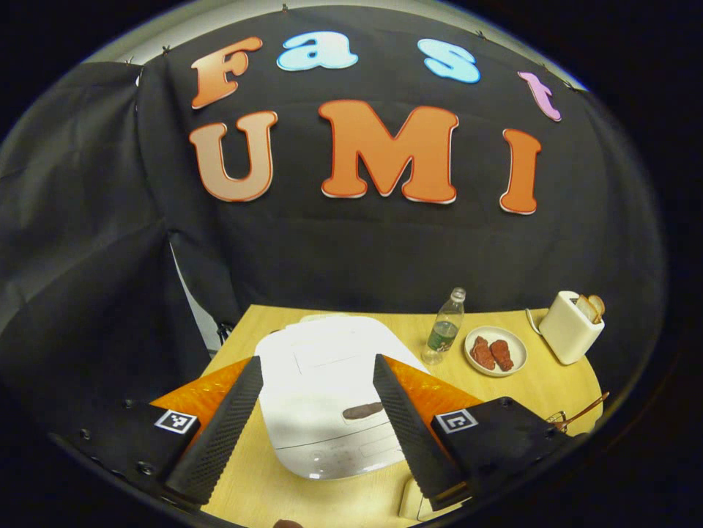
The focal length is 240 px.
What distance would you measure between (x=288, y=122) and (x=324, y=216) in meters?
0.317

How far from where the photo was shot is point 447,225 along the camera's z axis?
61.7 centimetres

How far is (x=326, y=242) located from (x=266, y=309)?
1.102ft

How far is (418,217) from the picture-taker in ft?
2.009

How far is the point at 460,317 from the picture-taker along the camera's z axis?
0.456 m

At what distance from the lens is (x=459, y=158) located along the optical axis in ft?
1.704

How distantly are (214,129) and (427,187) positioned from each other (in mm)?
651

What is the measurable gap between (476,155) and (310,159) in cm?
45.5

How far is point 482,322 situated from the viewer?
0.673m

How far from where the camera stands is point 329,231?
656mm

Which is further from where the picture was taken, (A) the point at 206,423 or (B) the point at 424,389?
(B) the point at 424,389

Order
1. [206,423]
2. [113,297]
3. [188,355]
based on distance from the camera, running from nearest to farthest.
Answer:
[206,423]
[113,297]
[188,355]

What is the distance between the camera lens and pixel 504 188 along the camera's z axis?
54.5 cm

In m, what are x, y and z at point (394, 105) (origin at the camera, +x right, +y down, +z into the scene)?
(0.131, -0.451, 0.461)

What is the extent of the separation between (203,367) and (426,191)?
1.321 meters

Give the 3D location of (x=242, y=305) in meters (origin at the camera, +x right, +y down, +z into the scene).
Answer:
(-0.497, 0.219, 0.971)

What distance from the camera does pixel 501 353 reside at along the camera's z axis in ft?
1.653

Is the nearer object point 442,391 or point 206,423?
point 206,423

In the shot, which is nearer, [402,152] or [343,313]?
[402,152]

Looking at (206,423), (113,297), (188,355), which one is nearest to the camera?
(206,423)

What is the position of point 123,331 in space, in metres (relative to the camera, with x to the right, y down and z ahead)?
(-0.735, 0.262, 0.459)

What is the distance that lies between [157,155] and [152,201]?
0.205 metres

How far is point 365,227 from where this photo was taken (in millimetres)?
639
